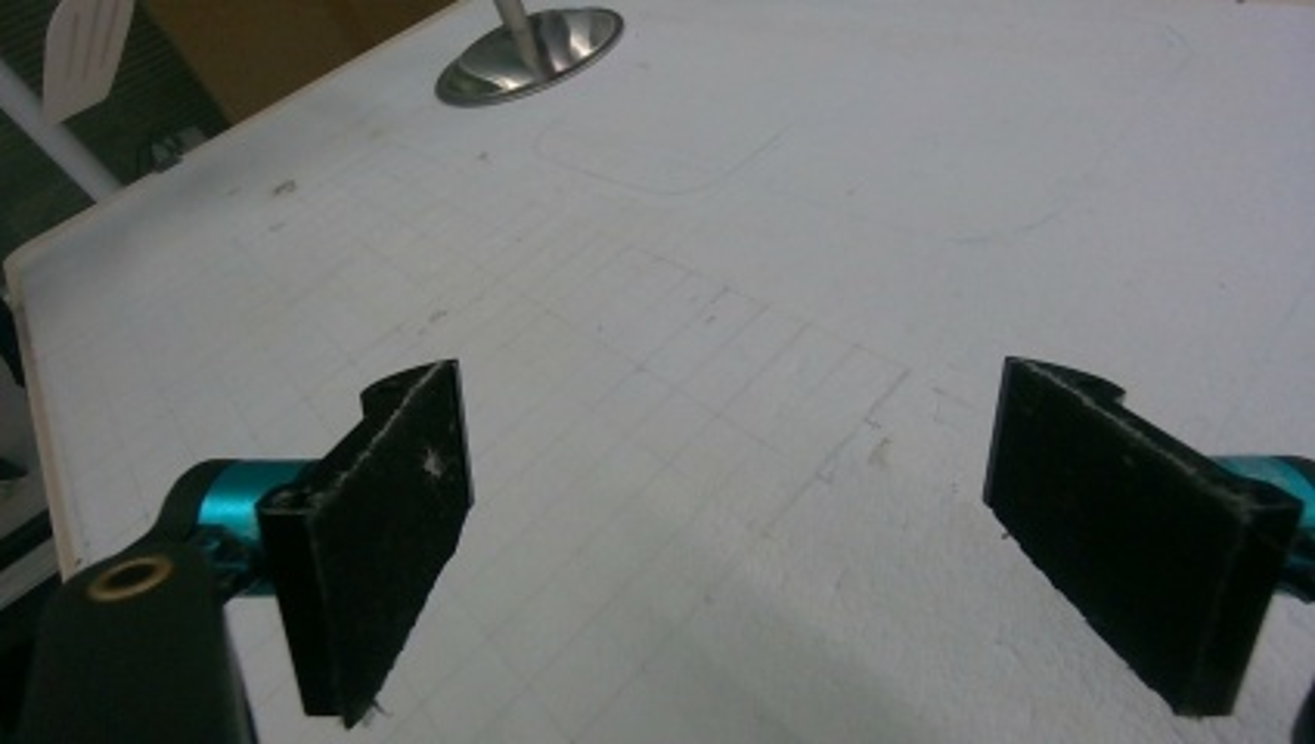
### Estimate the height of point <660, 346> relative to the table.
0.0 cm

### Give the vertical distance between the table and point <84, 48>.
10.5 cm

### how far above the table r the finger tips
8.3 cm

